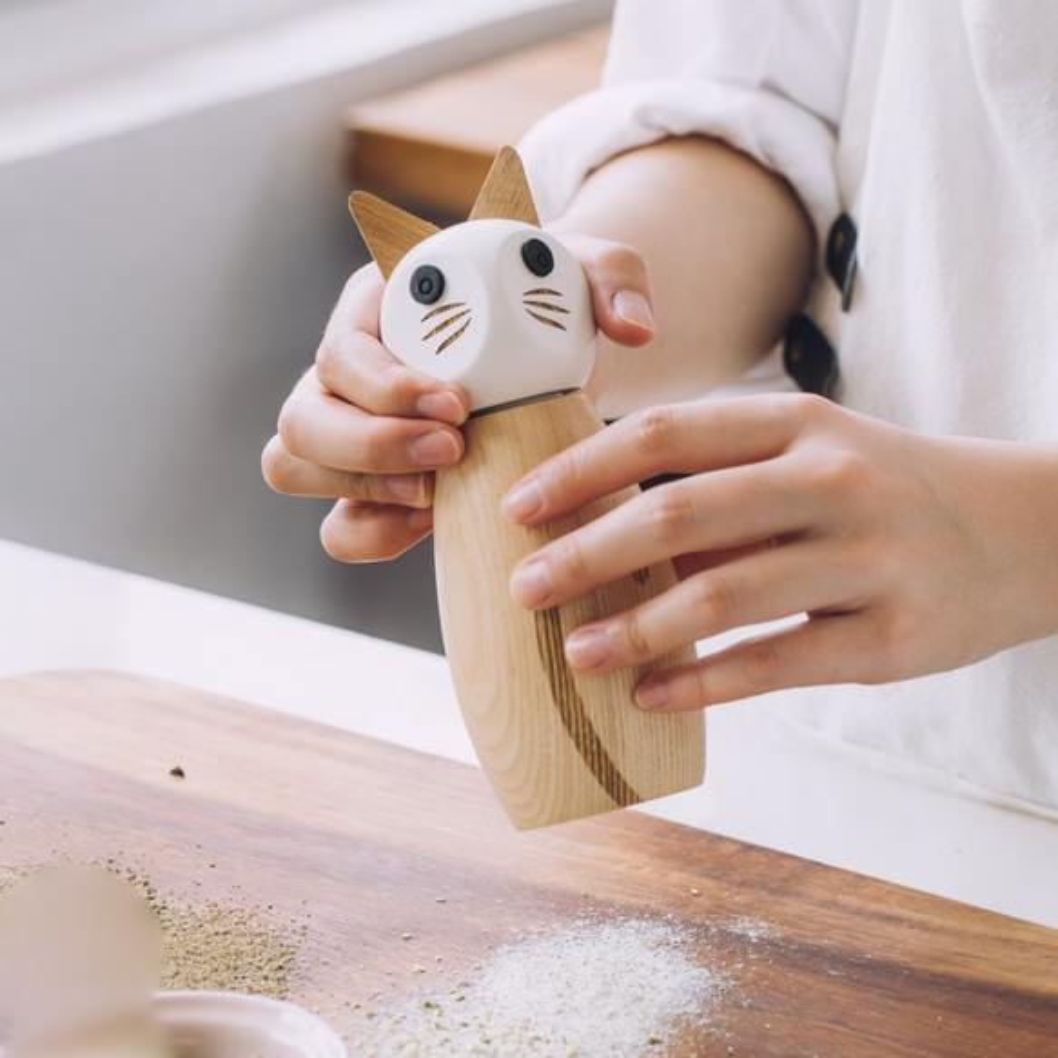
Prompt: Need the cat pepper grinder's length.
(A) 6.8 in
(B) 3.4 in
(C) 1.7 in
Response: (A) 6.8 in

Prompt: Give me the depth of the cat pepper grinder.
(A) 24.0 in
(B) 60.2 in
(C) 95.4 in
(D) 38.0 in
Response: (A) 24.0 in

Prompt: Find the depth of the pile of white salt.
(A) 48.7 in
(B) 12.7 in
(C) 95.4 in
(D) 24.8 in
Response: (D) 24.8 in

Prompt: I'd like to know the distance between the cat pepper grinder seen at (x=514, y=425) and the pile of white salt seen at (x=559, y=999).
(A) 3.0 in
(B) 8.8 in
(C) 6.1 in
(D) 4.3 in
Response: (C) 6.1 in

